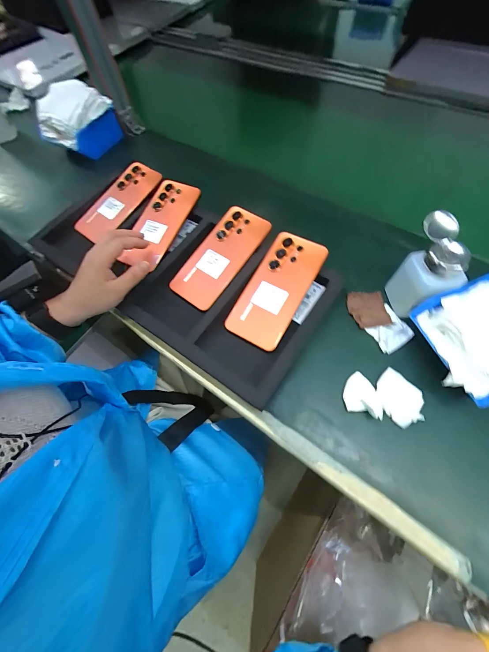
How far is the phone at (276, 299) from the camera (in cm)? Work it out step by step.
Opposite edges: (304, 238), (246, 341)
Physical size across the view ≈ 16.5 cm
Size in the image = √((304 - 246)² + (341 - 238)²) = 118 px
Focal length ≈ 270 px
Depth = focal length × physical size / size in the image = 270 × 16.5 / 118 = 37.8 cm
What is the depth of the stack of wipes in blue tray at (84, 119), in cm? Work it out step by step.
Opposite edges: (36, 119), (117, 119)
Physical size across the view ≈ 18.1 cm
Size in the image = 117 - 36 = 81 px
Depth = focal length × physical size / size in the image = 270 × 18.1 / 81 = 60.3 cm
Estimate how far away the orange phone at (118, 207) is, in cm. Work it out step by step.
Opposite edges: (150, 168), (86, 237)
Physical size across the view ≈ 17.1 cm
Size in the image = √((150 - 86)² + (237 - 168)²) = 94 px
Depth = focal length × physical size / size in the image = 270 × 17.1 / 94 = 49.1 cm
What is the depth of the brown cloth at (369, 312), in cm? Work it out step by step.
Opposite edges: (347, 293), (392, 322)
Physical size across the view ≈ 7.4 cm
Size in the image = √((392 - 347)² + (322 - 293)²) = 54 px
Depth = focal length × physical size / size in the image = 270 × 7.4 / 54 = 37.0 cm
